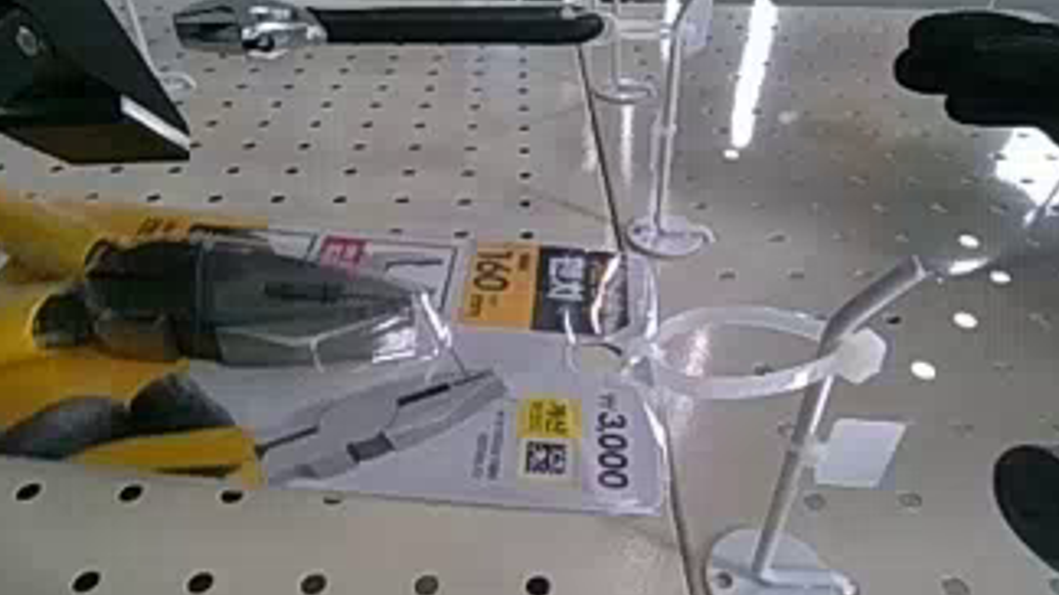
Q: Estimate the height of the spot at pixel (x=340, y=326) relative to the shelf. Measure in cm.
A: 8.0 centimeters.
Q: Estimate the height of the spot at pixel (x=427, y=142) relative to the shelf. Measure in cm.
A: 0.0 centimeters.
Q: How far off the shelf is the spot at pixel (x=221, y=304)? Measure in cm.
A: 8.4 centimeters.
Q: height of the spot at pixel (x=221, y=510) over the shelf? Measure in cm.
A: 0.0 centimeters.
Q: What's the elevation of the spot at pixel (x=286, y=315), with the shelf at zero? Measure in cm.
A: 8.2 centimeters.
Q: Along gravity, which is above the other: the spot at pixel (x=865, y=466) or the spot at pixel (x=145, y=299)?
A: The spot at pixel (x=145, y=299).
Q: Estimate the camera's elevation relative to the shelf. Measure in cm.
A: 16.3 centimeters.
